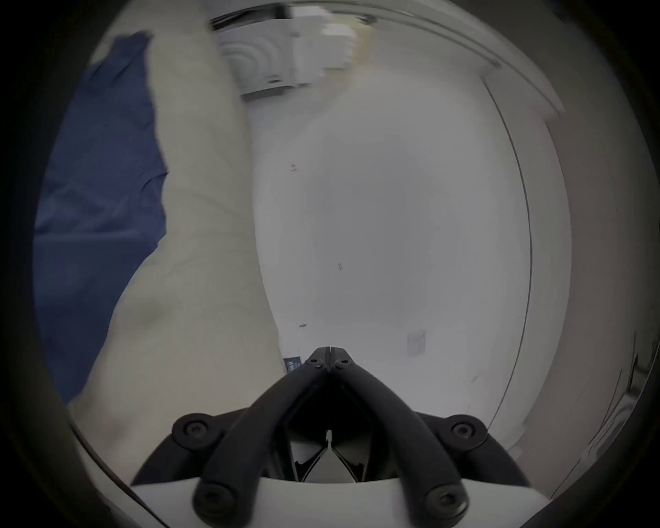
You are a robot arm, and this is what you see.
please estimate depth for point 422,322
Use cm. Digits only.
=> 130.4
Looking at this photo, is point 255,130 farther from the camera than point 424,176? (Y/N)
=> N
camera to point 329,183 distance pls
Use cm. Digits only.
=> 112.5
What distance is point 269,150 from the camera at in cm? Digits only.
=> 105.2
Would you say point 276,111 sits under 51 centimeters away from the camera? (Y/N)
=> N
